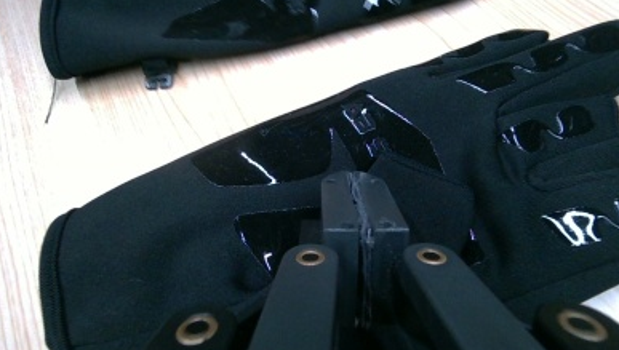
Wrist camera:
The depth of the surface at (x=59, y=144) exceeds that of the surface at (x=563, y=341) by 0.103 m.
The camera sees the surface at (x=368, y=274) at a depth of 0.075 m.
The distance from the camera to the surface at (x=19, y=21) is 0.177 m.
The 3D distance between the surface at (x=59, y=144) and the surface at (x=368, y=274) comes to 0.146 m.
In this photo, of the surface at (x=411, y=261) and the surface at (x=16, y=39), the more distant one is the surface at (x=16, y=39).
